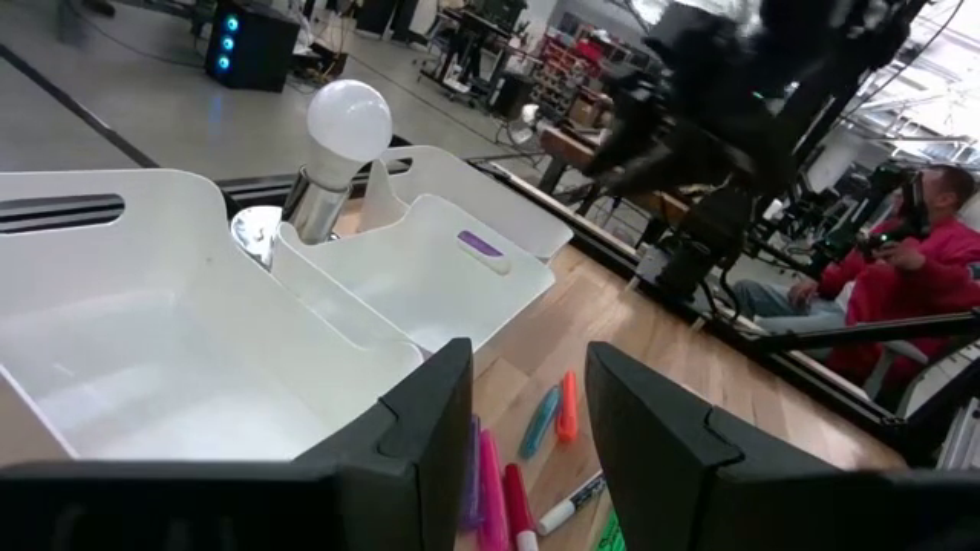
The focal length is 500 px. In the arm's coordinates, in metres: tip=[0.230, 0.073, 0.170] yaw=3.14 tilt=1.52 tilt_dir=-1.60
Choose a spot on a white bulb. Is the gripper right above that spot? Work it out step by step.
White bulb: pixel (348, 114)
Where the gripper would land: below the picture
Offset right in the picture ≈ -0.110 m
Offset up in the picture ≈ 0.252 m
Picture right, in the arm's axes = (cos(yaw), sin(yaw)) = (cos(3.14), sin(3.14)) = (-1.000, 0.002)
Picture up, in the arm's axes = (-sin(yaw), cos(yaw)) = (-0.002, -1.000)
Move = offset right · picture right + offset up · picture up = -0.110 · (-1.000, 0.002) + 0.252 · (-0.002, -1.000) = (0.109, -0.252) m
Target = tip + move = (0.230, 0.073) + (0.109, -0.252) = (0.339, -0.179) m
Distance to move = √(0.109² + (-0.252)²) = 0.275 m
Lined up (within 0.02 m)? 0.275 ≥ 0.02, so no
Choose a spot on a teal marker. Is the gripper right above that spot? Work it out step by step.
Teal marker: pixel (545, 412)
Where the gripper would land: below the picture
Offset right in the picture ≈ 0.107 m
Offset up in the picture ≈ 0.217 m
Picture right, in the arm's axes = (cos(yaw), sin(yaw)) = (cos(3.14), sin(3.14)) = (-1.000, 0.002)
Picture up, in the arm's axes = (-sin(yaw), cos(yaw)) = (-0.002, -1.000)
Move = offset right · picture right + offset up · picture up = 0.107 · (-1.000, 0.002) + 0.217 · (-0.002, -1.000) = (-0.107, -0.217) m
Target = tip + move = (0.230, 0.073) + (-0.107, -0.217) = (0.123, -0.144) m
Distance to move = √((-0.107)² + (-0.217)²) = 0.242 m
Lined up (within 0.02 m)? 0.242 ≥ 0.02, so no
